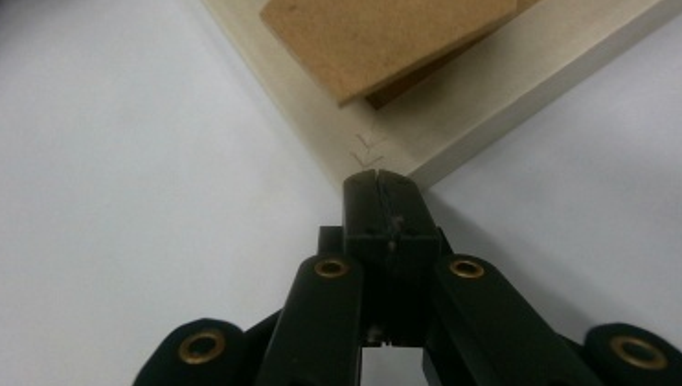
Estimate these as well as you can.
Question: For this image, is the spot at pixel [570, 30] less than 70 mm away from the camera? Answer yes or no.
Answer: No

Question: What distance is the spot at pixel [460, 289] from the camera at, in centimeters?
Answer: 6.8 cm

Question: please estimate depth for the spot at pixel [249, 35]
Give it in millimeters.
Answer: 168 mm

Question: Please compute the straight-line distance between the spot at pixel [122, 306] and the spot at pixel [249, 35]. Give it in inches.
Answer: 4.6 in

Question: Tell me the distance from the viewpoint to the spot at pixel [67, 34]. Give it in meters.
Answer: 0.202 m

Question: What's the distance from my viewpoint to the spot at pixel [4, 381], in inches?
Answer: 5.3 in

